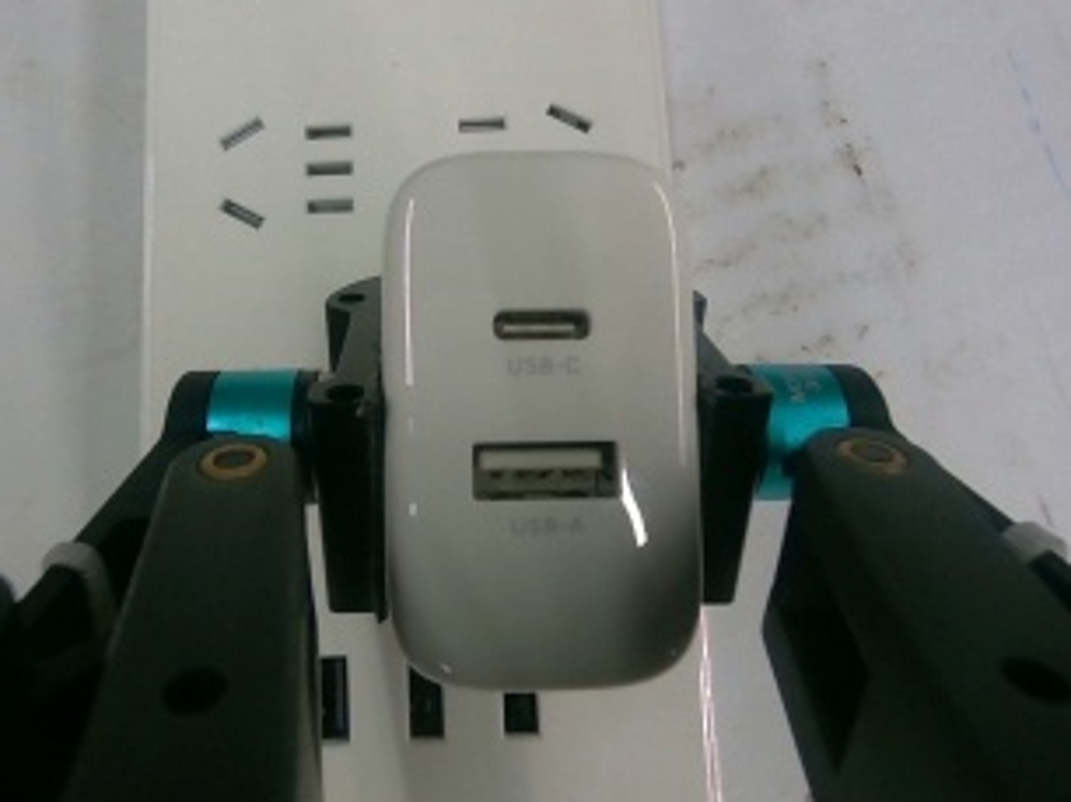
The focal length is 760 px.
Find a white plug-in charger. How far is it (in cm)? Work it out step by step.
Location: (537, 341)
Edge pixels: (535, 154), (546, 686)
Apparent span = √((546 − 535)² + (686 − 154)²) = 532 px
Actual span ≈ 6.2 cm
Depth = focal length × actual span ÷ apparent span = 760 × 6.2 ÷ 532 = 8.9 cm
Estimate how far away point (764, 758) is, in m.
0.141
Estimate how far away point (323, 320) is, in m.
0.119
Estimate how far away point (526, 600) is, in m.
0.087
